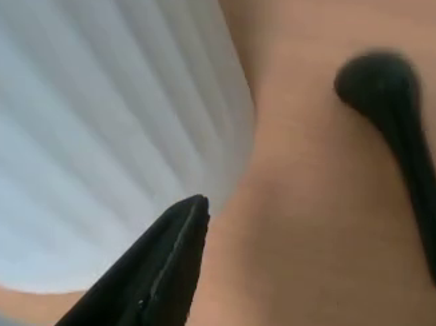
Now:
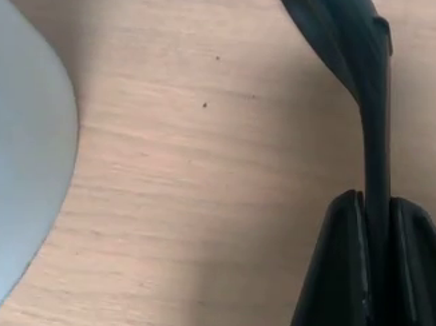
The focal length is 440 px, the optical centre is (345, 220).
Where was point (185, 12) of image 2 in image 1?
[321, 48]
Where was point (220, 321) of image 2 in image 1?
[342, 243]
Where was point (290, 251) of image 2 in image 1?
[387, 206]
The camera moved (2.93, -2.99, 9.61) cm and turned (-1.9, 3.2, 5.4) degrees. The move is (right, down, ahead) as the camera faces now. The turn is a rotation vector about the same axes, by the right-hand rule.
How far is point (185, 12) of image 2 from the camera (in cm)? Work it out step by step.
Same point in image 1: (321, 48)
Lens distortion: small
Without the rotation = (321, 48) rotated by (1.9, -3.2, -5.4) degrees = (279, 34)
Shift in x = 279 − 185 = 94 px
Pixels from centre = 279 − 345 = -66 px
Depth = (focal length × move right − pixels from centre × move ahead) / shift = (440 × 2.93 − (-66) × 9.61) / 94 = (1289.2 − (-634.26)) / 94 = 1923.46 / 94 = 20.5 cm
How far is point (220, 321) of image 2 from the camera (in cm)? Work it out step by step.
Same point in image 1: (342, 243)
Lens distortion: small
Without the rotation = (342, 243) rotated by (1.9, -3.2, -5.4) degrees = (319, 230)
Shift in x = 319 − 220 = 99 px
Pixels from centre = 319 − 345 = -26 px
Depth = (focal length × move right − pixels from centre × move ahead) / shift = (440 × 2.93 − (-26) × 9.61) / 99 = (1289.2 − (-249.86)) / 99 = 1539.06 / 99 = 15.5 cm
